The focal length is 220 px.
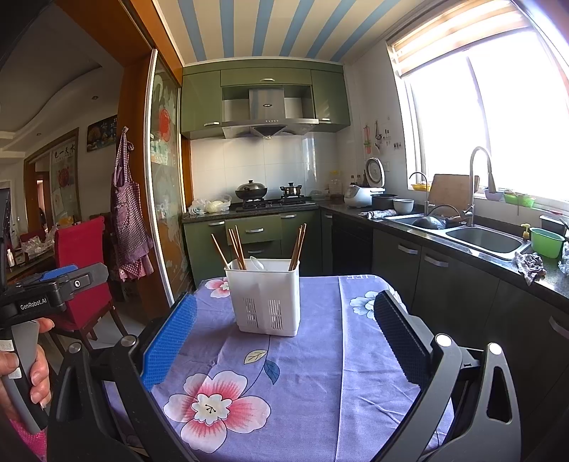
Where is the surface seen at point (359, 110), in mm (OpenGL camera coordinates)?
(817, 1324, -1959)

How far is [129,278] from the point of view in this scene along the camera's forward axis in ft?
4.408

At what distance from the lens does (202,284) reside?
0.732 m

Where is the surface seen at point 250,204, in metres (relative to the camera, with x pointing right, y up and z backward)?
(-0.323, 0.309, -2.184)

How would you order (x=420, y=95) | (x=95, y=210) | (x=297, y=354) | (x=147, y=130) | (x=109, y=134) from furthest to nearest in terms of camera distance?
(x=95, y=210) → (x=109, y=134) → (x=420, y=95) → (x=147, y=130) → (x=297, y=354)

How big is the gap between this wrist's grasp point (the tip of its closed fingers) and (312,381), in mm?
280

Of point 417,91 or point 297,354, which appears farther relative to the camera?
point 417,91

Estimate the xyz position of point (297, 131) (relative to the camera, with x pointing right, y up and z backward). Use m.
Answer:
(0.173, 1.167, -2.287)

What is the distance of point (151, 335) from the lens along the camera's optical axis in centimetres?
7.5

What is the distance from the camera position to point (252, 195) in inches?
82.27

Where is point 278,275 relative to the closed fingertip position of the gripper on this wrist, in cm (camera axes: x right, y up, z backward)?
(-0.8, -3.8, -26.5)

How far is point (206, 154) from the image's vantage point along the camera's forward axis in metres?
2.269

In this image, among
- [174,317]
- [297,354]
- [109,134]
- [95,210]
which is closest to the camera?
[174,317]

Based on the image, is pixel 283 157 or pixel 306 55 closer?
pixel 306 55

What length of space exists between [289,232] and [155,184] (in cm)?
122.5

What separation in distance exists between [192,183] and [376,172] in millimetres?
1920

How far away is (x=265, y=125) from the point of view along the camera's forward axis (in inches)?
77.85

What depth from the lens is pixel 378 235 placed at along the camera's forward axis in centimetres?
113.2

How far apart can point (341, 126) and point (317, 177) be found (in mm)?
686

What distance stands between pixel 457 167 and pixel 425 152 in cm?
36.6

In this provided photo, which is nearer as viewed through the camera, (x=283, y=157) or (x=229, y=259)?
(x=229, y=259)

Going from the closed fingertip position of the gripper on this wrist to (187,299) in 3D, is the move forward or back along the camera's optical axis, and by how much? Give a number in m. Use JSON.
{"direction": "back", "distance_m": 0.025}

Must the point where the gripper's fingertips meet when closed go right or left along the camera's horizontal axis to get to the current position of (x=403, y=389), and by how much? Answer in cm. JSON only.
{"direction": "right", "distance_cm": 19.5}

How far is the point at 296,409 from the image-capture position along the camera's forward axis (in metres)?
0.252

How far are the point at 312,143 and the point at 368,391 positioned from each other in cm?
259.9

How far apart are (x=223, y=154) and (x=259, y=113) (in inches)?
24.75

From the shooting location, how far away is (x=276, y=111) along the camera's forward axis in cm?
201.3
